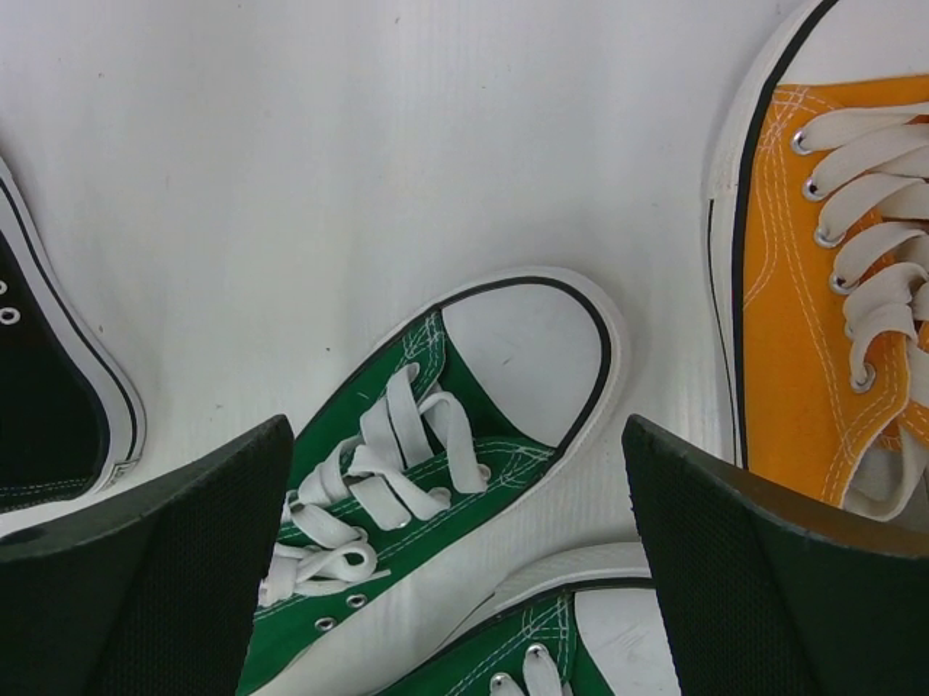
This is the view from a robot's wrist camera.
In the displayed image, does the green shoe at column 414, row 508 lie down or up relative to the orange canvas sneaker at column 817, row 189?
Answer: down
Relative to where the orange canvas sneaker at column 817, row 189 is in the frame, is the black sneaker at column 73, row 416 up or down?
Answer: down
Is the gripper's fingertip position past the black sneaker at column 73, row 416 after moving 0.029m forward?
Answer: No.
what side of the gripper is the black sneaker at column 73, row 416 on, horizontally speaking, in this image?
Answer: left
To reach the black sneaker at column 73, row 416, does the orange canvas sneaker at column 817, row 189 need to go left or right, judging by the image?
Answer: left
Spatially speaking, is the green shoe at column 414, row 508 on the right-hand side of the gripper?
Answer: No.
